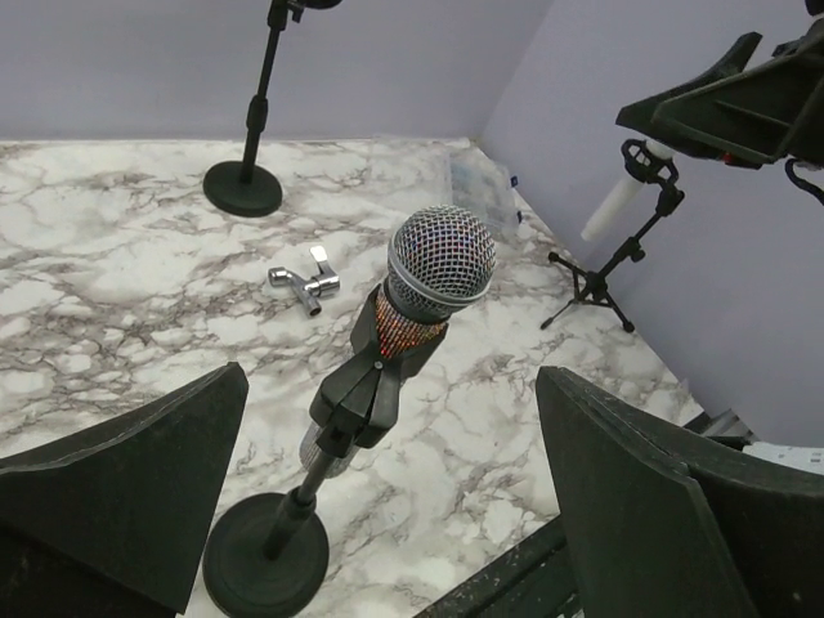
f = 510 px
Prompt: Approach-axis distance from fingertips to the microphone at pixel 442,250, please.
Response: The microphone at pixel 442,250: 84 mm.

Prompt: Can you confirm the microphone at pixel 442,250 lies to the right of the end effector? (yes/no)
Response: Yes.

